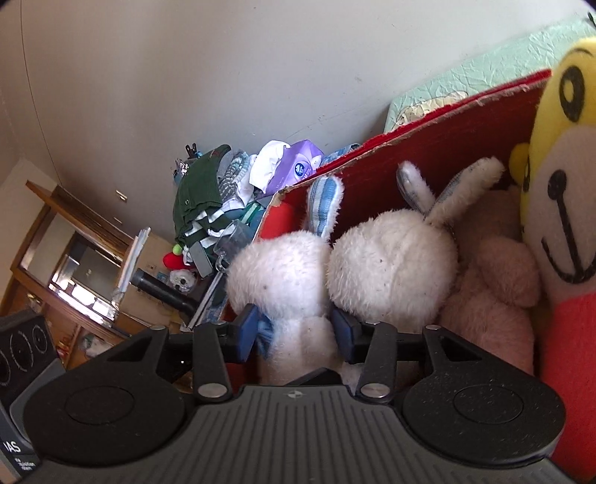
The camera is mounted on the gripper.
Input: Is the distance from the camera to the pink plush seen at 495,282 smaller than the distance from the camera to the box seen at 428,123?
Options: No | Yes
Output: Yes
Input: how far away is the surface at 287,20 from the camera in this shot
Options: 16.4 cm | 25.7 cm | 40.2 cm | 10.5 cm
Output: 40.2 cm
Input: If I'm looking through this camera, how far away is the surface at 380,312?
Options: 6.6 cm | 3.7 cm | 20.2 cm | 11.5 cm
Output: 11.5 cm
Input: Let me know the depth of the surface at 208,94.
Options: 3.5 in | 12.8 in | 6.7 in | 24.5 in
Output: 24.5 in
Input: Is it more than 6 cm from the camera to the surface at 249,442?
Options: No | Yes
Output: No
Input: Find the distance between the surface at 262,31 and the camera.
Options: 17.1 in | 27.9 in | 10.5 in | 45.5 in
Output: 17.1 in
